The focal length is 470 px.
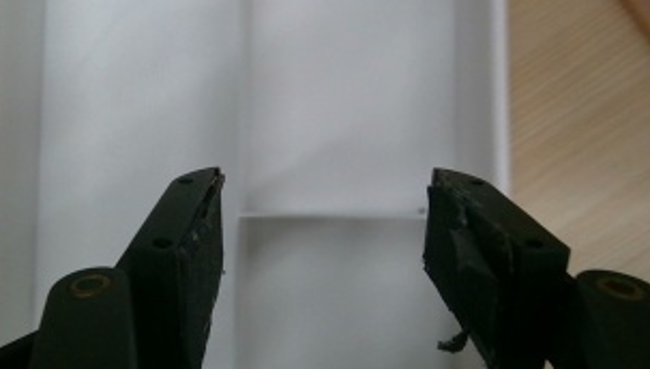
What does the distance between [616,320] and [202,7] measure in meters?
0.155

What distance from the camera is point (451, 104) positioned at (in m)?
0.170

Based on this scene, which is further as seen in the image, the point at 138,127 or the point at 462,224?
the point at 138,127

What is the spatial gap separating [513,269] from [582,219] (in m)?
0.111

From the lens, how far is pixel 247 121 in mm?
165

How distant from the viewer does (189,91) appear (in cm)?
16.4

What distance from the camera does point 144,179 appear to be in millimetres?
162

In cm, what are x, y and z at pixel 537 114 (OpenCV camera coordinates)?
(7.5, -2.5, 17.2)

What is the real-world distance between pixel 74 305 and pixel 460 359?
13.3 cm

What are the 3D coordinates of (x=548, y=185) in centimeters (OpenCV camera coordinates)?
(7.8, 0.0, 17.1)

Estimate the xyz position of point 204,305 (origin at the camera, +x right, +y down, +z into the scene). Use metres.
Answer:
(-0.022, 0.022, 0.084)

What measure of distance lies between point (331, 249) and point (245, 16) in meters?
0.087

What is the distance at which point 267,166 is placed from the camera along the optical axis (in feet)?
0.540

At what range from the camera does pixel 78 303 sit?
6.3cm

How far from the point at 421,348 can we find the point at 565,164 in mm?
83

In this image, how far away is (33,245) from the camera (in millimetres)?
156

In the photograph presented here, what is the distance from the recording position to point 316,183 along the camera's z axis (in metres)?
0.165

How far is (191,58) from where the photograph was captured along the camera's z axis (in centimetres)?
16.5

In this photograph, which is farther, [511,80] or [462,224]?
[511,80]

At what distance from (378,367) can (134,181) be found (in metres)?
0.108

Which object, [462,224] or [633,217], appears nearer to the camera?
[462,224]
